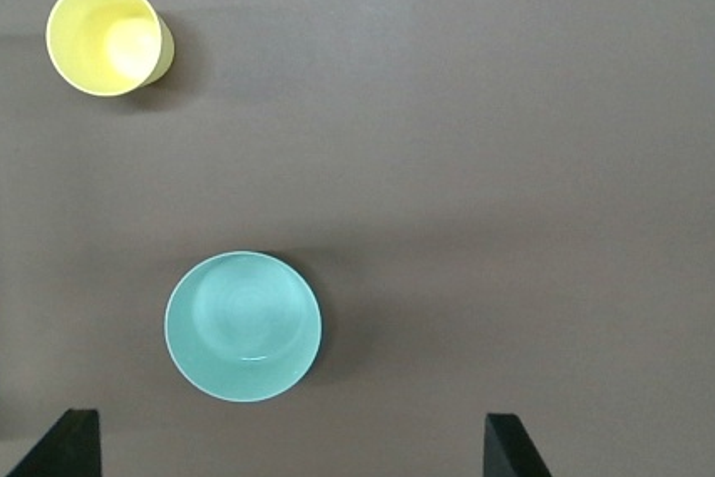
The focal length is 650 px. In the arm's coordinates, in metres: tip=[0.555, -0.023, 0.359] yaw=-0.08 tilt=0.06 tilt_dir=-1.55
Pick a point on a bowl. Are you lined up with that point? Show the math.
Bowl: pixel (243, 313)
Going straight down, the gripper lands at: (321, 187)
Offset right in the image ~ -0.068 m
Offset up in the image ~ -0.105 m
Image right, in the arm's axes = (cos(yaw), sin(yaw)) = (cos(-0.08), sin(-0.08)) = (0.997, -0.080)
Image up, in the arm's axes = (-sin(yaw), cos(yaw)) = (0.080, 0.997)
Move = offset right * image right + offset up * image up = -0.068 * (0.997, -0.080) + (-0.105) * (0.080, 0.997) = (-0.076, -0.099) m
Goal = tip + move = (0.555, -0.023) + (-0.076, -0.099) = (0.479, -0.122) m
Distance to move = sqrt((-0.076)**2 + (-0.099)**2) = 0.125 m
Lined up (within 0.02 m)? 0.125 >= 0.02, so no
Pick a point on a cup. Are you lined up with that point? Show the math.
Cup: pixel (109, 44)
Going straight down, the gripper lands at: (321, 187)
Offset right in the image ~ -0.163 m
Offset up in the image ~ 0.120 m
Image right, in the arm's axes = (cos(yaw), sin(yaw)) = (cos(-0.08), sin(-0.08)) = (0.997, -0.080)
Image up, in the arm's axes = (-sin(yaw), cos(yaw)) = (0.080, 0.997)
Move = offset right * image right + offset up * image up = -0.163 * (0.997, -0.080) + 0.120 * (0.080, 0.997) = (-0.153, 0.133) m
Goal = tip + move = (0.555, -0.023) + (-0.153, 0.133) = (0.402, 0.110) m
Distance to move = sqrt((-0.153)**2 + 0.133**2) = 0.203 m
Lined up (within 0.02 m)? 0.203 >= 0.02, so no
